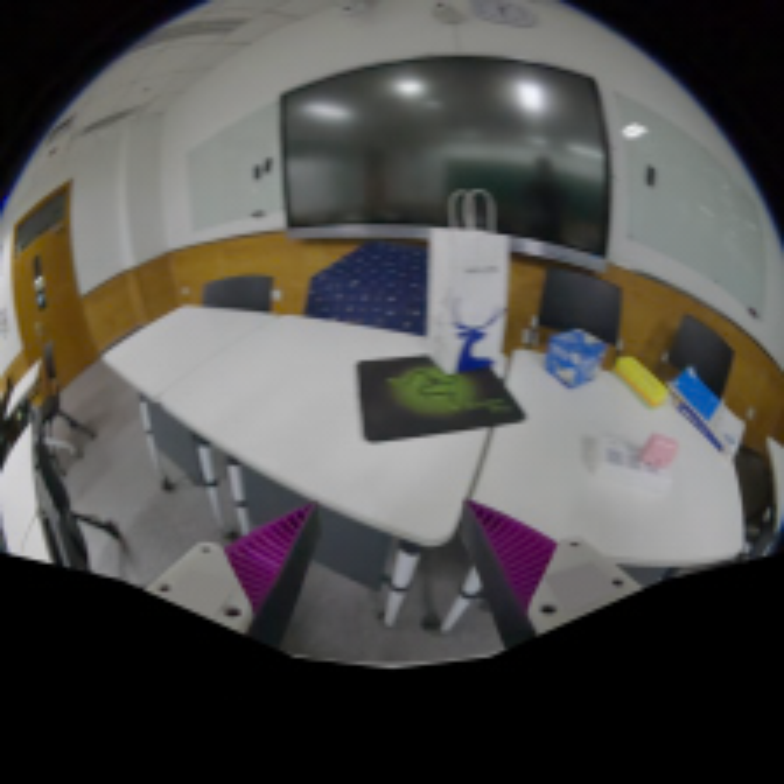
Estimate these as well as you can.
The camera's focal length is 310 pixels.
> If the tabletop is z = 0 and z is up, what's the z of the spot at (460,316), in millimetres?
The spot at (460,316) is 132 mm above the tabletop.
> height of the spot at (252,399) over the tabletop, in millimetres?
Relative to the tabletop, the height of the spot at (252,399) is 0 mm.
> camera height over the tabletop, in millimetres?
The lens's height over the tabletop is 353 mm.
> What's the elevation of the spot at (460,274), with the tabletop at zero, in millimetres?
Relative to the tabletop, the height of the spot at (460,274) is 215 mm.
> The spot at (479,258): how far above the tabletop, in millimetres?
The spot at (479,258) is 243 mm above the tabletop.
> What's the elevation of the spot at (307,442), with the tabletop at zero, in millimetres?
The spot at (307,442) is 0 mm above the tabletop.
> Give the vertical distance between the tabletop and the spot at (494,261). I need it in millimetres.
The spot at (494,261) is 236 mm above the tabletop.
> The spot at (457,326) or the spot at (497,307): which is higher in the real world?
The one that's higher is the spot at (497,307).
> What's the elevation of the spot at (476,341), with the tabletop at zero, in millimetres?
Measured up from the tabletop, the spot at (476,341) is at 74 mm.
